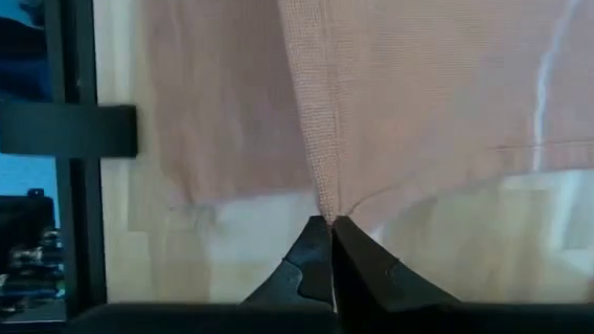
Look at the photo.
closer to camera: the spot at pixel (86, 200) or the spot at pixel (442, 204)? The spot at pixel (86, 200)
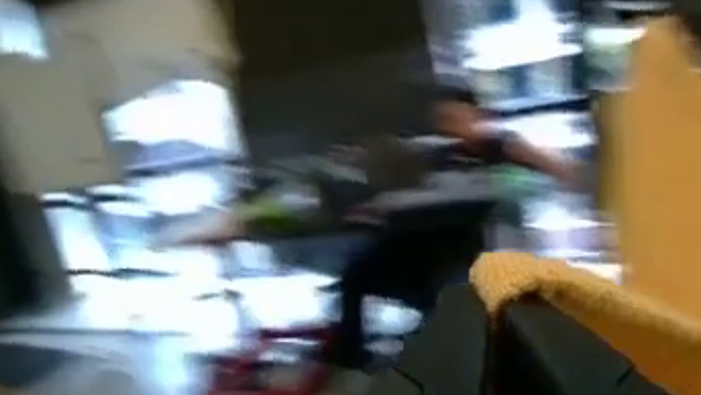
closer to camera: the spot at pixel (363, 204) or the spot at pixel (278, 131)? The spot at pixel (363, 204)
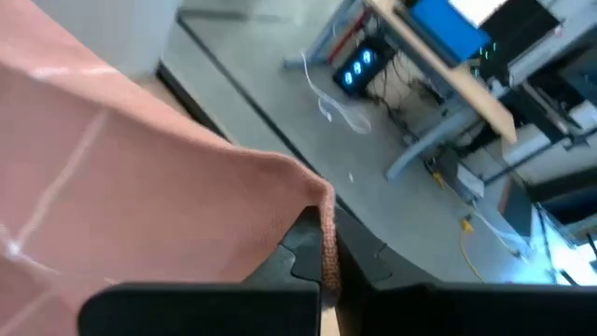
closer to camera: the spot at pixel (555, 267) or the spot at pixel (309, 85)? The spot at pixel (309, 85)
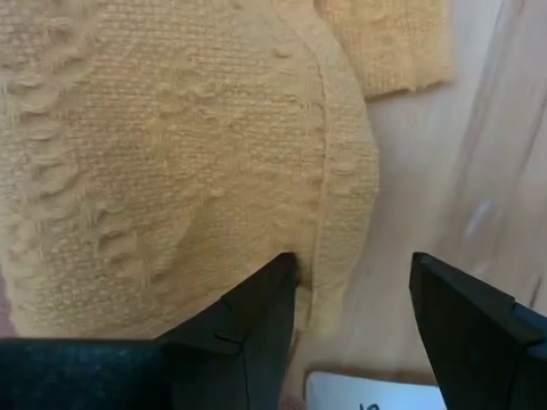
closer to camera: the spot at pixel (253, 83) or the spot at pixel (23, 388)? The spot at pixel (23, 388)
